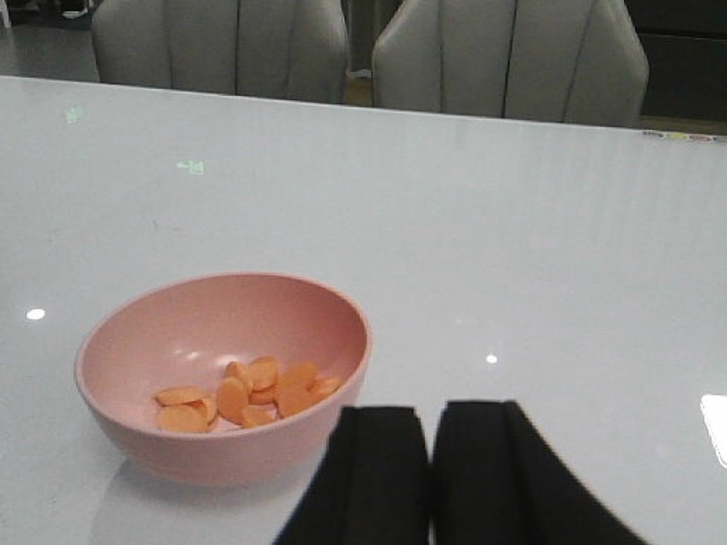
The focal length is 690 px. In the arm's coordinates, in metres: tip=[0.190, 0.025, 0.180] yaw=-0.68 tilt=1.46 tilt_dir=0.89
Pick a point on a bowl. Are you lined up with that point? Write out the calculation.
Bowl: at (174, 335)
Going straight down, the gripper lands at: (431, 457)
Offset right in the image ≈ -0.134 m
Offset up in the image ≈ 0.227 m
Image right, in the arm's axes = (cos(yaw), sin(yaw)) = (cos(-0.68), sin(-0.68)) = (0.778, -0.629)
Image up, in the arm's axes = (-sin(yaw), cos(yaw)) = (0.629, 0.778)
Move = offset right × image right + offset up × image up = -0.134 × (0.778, -0.629) + 0.227 × (0.629, 0.778) = (0.039, 0.261) m
New position = tip + move = (0.190, 0.025) + (0.039, 0.261) = (0.229, 0.286) m
Distance to move = √(0.039² + 0.261²) = 0.264 m
Lined up (within 0.02 m)? 0.264 ≥ 0.02, so no
